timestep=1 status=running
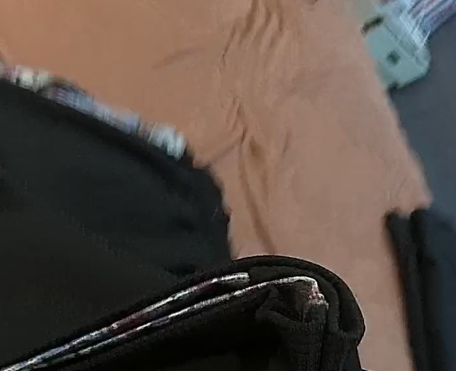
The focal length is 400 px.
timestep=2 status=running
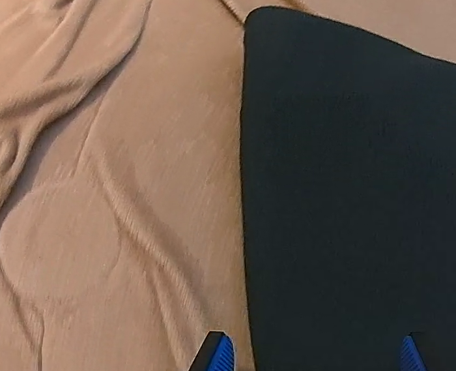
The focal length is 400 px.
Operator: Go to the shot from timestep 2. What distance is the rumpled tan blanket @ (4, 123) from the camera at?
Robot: about 0.165 meters
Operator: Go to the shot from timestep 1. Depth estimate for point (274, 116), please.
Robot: about 0.475 meters
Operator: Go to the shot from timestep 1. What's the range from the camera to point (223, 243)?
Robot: about 0.307 meters
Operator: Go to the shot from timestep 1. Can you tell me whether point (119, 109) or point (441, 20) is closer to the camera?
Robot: point (119, 109)
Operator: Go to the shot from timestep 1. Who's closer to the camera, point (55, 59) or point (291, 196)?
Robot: point (55, 59)
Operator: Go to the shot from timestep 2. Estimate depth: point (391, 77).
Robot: about 0.199 meters
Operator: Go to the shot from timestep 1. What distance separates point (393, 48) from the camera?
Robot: about 1.410 meters
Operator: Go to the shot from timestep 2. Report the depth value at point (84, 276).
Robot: about 0.152 meters
